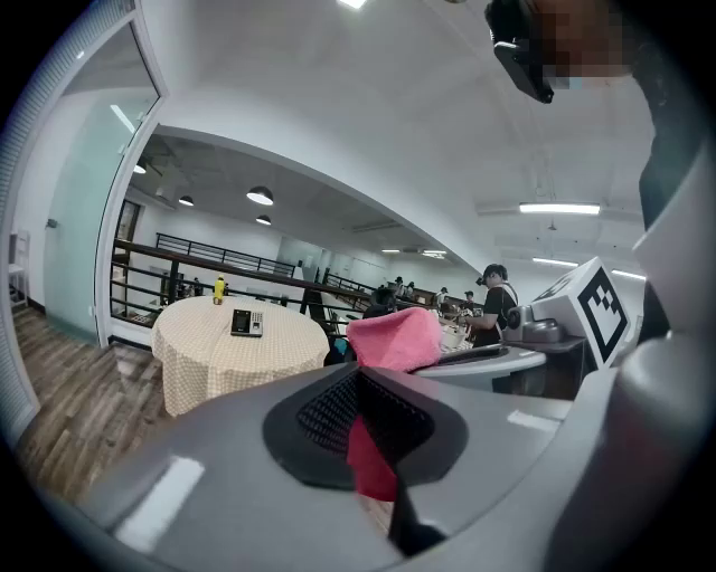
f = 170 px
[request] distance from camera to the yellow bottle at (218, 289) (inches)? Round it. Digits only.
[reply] 40
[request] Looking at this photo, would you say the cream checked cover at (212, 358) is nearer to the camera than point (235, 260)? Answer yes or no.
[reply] yes
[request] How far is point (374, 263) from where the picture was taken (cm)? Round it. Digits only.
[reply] 803
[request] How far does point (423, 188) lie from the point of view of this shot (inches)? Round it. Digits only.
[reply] 101
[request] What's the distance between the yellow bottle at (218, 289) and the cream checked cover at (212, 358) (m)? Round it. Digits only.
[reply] 0.67
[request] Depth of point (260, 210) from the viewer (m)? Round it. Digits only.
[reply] 5.89
